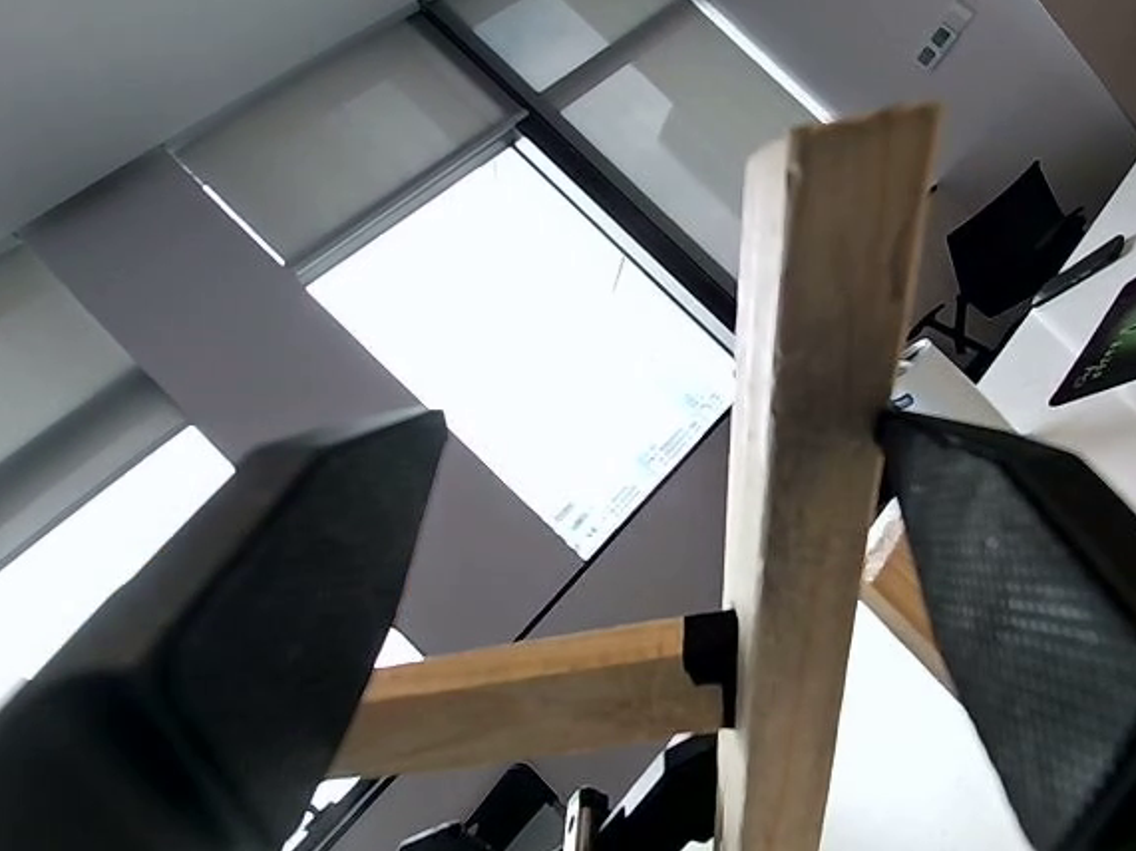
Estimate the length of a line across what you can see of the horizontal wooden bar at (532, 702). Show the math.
True size ≈ 2.8 cm
Edges: (523, 642), (541, 754)
Size in pixels = √((541 - 523)² + (754 - 642)²) = 113 px
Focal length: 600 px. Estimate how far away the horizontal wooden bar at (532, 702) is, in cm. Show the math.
Depth = focal length · true size / size in pixels = 600 · 2.8 / 113 = 14.9 cm
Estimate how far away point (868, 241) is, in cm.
8.5
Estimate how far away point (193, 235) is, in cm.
169.0
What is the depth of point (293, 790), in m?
0.064
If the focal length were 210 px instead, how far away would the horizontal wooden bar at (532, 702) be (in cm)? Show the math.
Depth = focal length · true size / size in pixels = 210 · 2.8 / 113 = 5.2 cm
